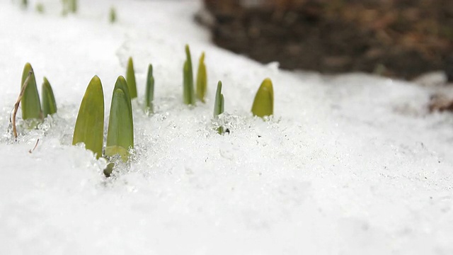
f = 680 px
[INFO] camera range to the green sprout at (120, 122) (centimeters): 40.1
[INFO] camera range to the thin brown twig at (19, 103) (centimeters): 42.9
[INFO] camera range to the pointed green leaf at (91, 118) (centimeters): 39.6
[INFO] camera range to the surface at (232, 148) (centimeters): 42.9
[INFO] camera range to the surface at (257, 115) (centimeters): 47.2
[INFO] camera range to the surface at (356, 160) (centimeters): 43.8
